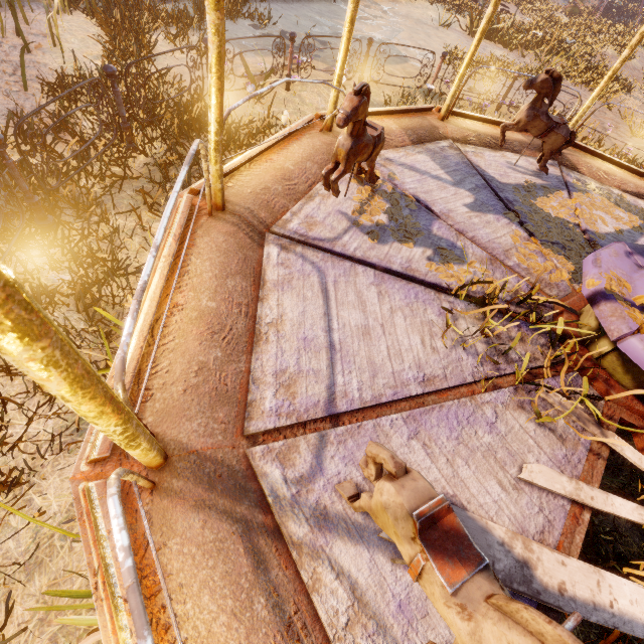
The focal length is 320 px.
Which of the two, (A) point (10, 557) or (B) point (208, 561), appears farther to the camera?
(A) point (10, 557)

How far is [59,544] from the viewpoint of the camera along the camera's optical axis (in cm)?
264

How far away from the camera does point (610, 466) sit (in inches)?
129

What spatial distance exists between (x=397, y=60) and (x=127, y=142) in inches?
356

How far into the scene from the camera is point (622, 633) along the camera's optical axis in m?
2.46

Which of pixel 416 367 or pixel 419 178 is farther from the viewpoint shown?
pixel 419 178

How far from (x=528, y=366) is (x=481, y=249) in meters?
1.33

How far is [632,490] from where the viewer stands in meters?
3.11

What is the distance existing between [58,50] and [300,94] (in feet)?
15.8

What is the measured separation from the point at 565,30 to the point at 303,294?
25.0 metres

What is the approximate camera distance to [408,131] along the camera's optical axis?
414cm

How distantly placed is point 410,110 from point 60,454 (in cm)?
566

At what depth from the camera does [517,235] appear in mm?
3434

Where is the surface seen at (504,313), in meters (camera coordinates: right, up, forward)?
(1.50, 0.07, 2.64)

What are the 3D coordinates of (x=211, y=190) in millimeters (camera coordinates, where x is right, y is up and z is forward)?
(-843, 1004, 2463)

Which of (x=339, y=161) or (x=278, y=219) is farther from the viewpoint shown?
(x=278, y=219)

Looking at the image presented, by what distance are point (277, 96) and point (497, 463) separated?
26.1 ft

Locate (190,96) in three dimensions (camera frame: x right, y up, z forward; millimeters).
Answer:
(-2321, 3993, 5691)

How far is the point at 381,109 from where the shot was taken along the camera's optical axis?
4148 mm

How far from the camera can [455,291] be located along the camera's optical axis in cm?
272

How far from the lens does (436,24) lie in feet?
43.3

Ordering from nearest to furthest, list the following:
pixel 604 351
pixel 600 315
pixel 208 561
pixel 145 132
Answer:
pixel 208 561, pixel 600 315, pixel 604 351, pixel 145 132

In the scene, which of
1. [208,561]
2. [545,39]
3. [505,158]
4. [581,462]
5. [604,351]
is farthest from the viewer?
[545,39]
